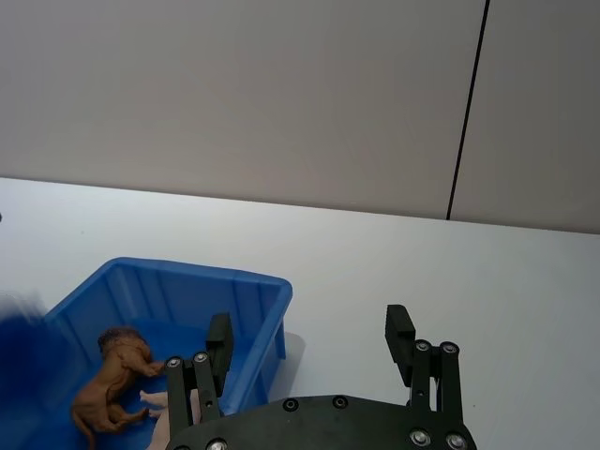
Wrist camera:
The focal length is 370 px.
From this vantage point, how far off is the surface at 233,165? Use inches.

22.4 in.

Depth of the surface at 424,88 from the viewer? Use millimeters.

443 mm.

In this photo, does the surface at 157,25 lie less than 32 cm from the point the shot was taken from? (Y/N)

N.

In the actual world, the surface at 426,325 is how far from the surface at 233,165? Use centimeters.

36.2 cm.

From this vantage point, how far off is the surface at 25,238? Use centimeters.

51.6 cm.

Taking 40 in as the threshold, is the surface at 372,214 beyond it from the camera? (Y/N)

N.

